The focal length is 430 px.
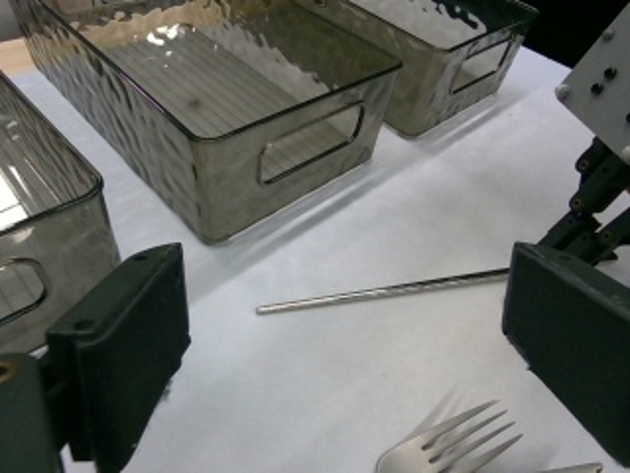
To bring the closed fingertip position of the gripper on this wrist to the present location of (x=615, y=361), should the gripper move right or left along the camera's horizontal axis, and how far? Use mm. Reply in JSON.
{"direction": "right", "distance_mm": 40}

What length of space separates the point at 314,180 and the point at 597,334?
0.727 ft

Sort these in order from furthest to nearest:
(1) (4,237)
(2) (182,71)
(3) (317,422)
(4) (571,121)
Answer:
(4) (571,121)
(2) (182,71)
(3) (317,422)
(1) (4,237)

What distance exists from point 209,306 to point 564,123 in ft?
1.216

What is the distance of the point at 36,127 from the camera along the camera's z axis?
202mm

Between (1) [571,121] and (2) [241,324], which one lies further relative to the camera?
(1) [571,121]

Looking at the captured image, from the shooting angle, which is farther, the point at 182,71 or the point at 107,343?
the point at 182,71

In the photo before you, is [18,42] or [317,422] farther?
[18,42]

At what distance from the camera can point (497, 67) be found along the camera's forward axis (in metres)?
0.380

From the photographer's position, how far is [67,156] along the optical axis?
0.183 m

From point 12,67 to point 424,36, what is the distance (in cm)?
38.6

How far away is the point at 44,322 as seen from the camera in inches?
7.35

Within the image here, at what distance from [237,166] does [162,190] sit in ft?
0.221

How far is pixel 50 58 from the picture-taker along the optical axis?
0.304 meters

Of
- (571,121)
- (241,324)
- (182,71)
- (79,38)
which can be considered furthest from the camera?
(571,121)

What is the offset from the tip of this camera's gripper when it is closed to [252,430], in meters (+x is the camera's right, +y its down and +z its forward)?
(-0.036, 0.078, 0.074)

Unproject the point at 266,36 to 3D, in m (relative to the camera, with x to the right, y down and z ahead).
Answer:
(-0.040, -0.165, 0.352)

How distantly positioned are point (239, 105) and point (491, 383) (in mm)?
268

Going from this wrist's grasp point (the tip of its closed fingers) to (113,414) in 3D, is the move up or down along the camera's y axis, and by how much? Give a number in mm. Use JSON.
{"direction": "down", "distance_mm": 20}

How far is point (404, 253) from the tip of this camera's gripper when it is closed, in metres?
0.162

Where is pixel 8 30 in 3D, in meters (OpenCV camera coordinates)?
(-1.030, -0.692, 1.421)

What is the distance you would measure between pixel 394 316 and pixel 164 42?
33.2cm

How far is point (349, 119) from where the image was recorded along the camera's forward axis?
0.270 meters

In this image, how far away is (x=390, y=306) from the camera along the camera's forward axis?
241 millimetres

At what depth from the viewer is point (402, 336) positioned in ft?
0.754

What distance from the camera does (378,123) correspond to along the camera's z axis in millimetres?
295

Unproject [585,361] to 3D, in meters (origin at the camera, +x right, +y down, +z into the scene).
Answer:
(0.048, 0.022, 0.075)
